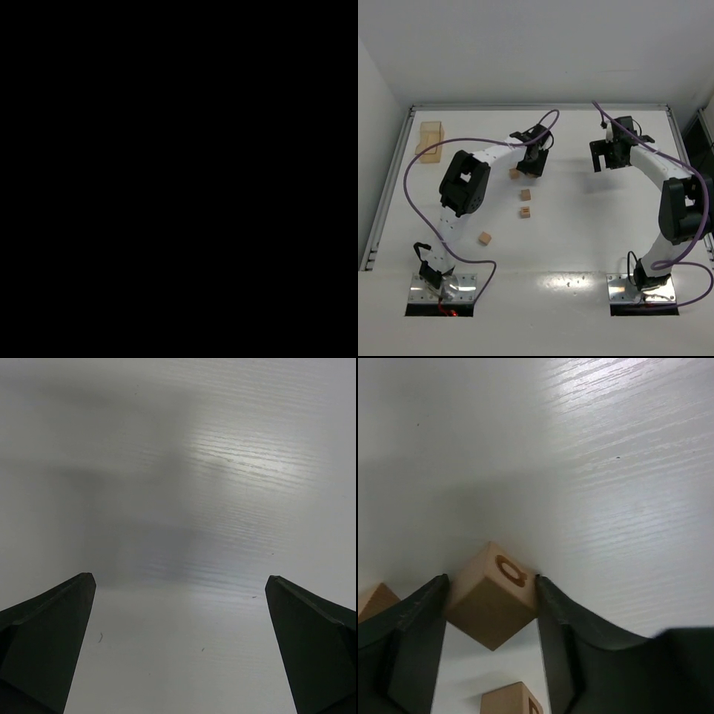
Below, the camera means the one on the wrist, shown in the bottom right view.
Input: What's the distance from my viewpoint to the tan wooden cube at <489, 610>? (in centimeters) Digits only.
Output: 12.1
